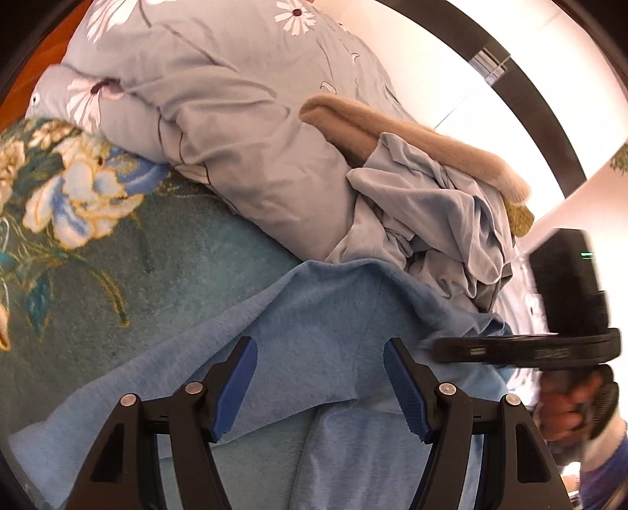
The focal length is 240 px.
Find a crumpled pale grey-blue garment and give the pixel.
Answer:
(432, 220)

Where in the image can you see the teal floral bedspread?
[118,283]

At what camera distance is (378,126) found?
24.3cm

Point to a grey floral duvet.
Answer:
(220, 118)

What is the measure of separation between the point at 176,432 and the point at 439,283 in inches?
11.48

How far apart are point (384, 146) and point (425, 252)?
0.440ft

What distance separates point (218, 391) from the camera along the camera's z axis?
0.070m

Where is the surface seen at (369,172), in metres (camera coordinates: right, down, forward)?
(0.058, -0.102, 0.239)

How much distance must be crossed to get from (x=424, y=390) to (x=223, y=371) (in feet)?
0.241

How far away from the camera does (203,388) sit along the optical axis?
0.070 meters

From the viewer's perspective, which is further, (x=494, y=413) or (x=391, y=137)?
(x=391, y=137)

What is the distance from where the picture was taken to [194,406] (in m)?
0.061

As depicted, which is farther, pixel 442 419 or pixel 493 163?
pixel 493 163

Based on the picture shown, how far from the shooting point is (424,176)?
236mm

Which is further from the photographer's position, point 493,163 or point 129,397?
point 493,163

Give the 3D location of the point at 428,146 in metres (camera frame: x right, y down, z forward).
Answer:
(0.132, -0.141, 0.232)

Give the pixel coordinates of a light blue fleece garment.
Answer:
(314, 345)

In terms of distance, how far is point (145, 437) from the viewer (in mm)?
48

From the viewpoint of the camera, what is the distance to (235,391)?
0.079 m

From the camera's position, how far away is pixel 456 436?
47 mm

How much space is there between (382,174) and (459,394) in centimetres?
22.5
